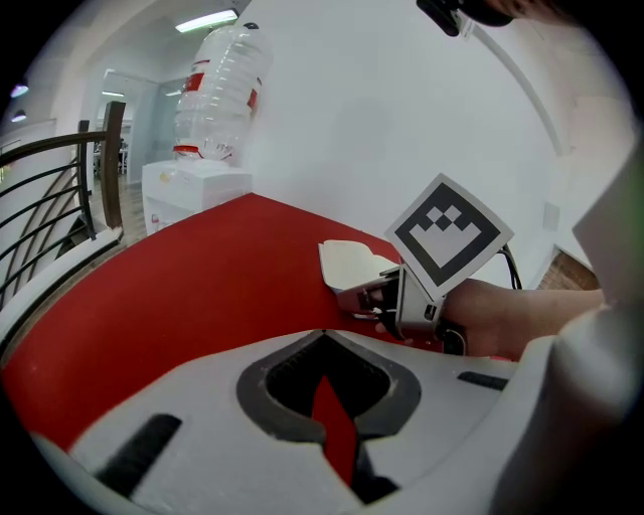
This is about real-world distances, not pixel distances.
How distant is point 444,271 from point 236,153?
2.335 feet

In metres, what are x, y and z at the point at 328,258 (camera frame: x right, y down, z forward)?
(0.014, 0.002, 0.327)

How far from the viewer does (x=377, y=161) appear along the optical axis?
1.677 feet

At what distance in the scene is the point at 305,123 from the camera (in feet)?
1.482

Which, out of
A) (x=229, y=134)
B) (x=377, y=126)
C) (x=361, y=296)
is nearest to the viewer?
(x=361, y=296)

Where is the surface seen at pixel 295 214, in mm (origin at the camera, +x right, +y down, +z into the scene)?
(-94, -150, 518)

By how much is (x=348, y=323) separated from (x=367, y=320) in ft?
0.114

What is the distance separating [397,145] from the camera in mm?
475

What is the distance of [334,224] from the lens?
1.883 ft

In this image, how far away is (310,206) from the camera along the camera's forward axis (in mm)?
604

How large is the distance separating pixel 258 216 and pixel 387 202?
19.84 inches

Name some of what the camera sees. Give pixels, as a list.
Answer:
- clear bottle [216,92]

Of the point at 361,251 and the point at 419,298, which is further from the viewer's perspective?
the point at 361,251

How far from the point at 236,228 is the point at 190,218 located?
0.113 m

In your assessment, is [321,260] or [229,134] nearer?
[321,260]

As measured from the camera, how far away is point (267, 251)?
27.4 centimetres

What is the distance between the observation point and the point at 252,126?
450mm

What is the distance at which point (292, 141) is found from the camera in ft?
1.589
